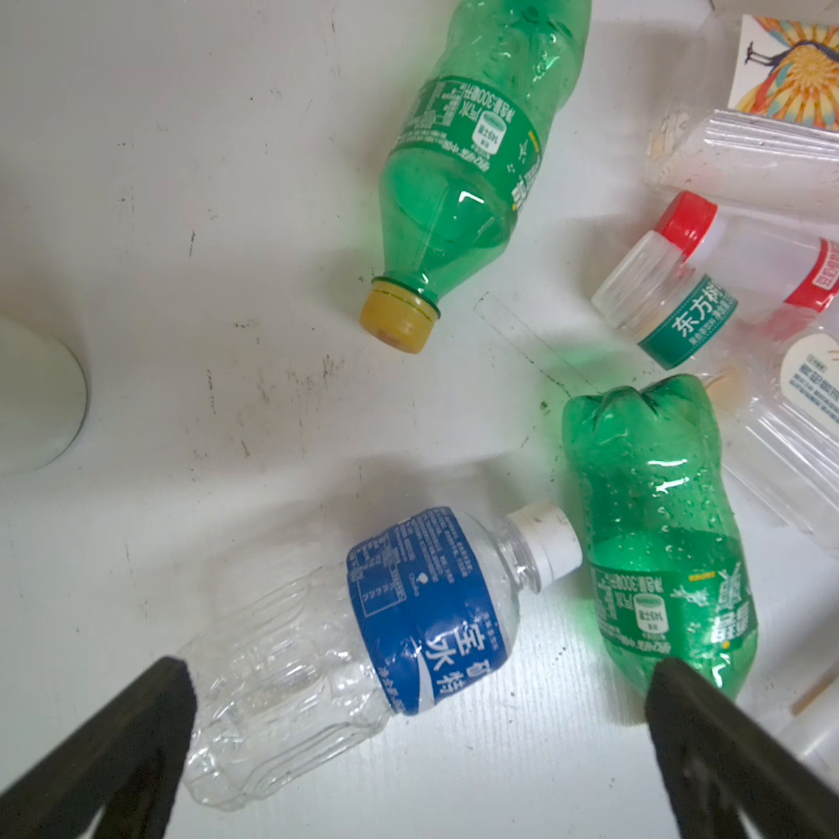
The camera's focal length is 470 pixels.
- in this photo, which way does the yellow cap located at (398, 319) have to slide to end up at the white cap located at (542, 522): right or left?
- Right
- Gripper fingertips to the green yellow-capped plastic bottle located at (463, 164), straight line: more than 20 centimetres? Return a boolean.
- False
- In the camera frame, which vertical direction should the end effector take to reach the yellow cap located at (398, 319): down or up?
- Up
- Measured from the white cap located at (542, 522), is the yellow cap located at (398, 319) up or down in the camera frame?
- Up
